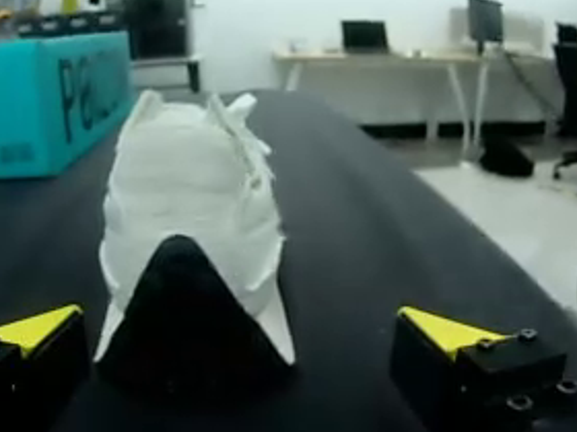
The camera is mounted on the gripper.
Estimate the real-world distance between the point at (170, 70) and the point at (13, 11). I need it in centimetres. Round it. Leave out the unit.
144
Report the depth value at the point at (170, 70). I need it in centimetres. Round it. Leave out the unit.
299
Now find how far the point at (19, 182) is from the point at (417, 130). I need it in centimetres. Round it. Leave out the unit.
345
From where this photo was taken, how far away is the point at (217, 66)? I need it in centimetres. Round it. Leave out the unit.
304
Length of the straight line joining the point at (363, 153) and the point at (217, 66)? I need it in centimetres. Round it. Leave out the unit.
278
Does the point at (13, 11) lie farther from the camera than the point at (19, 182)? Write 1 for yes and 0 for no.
1
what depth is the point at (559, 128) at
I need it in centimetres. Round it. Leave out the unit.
366
